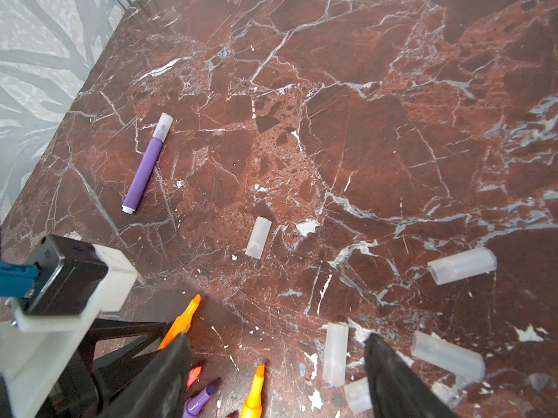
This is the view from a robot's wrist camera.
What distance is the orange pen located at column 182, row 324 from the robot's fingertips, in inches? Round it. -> 7 in.
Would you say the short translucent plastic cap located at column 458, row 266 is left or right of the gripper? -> Right.
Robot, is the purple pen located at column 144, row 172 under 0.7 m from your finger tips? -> Yes.
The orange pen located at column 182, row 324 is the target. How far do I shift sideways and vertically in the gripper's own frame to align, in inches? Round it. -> Left 4 in, down 4 in.
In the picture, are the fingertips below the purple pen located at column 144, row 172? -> Yes.
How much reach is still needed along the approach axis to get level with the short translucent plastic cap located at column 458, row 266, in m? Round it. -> 0.07 m.
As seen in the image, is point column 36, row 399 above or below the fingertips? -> Below.
